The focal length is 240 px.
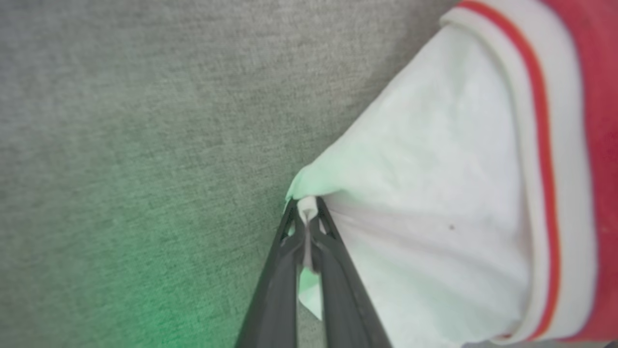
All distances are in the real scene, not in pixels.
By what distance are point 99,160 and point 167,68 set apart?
0.113 ft

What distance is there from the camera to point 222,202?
3.12 inches

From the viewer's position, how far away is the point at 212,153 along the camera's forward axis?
7.7 cm

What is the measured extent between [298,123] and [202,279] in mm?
63

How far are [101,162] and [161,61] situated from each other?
36 mm

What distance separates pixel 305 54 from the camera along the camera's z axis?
0.08m

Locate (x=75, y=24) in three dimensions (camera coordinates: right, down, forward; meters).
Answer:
(-0.068, -0.042, 0.065)

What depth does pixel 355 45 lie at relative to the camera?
0.08 meters

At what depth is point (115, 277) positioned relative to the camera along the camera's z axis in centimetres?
7.4

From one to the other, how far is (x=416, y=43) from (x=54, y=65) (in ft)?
0.40

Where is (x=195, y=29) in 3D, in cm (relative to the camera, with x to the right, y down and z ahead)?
(-3.5, -4.3, 7.2)

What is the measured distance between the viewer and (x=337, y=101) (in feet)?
0.28

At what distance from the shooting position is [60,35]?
6.4cm

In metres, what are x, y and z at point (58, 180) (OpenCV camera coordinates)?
(-0.074, 0.004, 0.068)

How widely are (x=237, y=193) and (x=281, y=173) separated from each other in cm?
1.6

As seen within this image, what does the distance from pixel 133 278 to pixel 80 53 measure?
0.07m

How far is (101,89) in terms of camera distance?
0.07m

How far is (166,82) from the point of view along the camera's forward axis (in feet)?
0.24
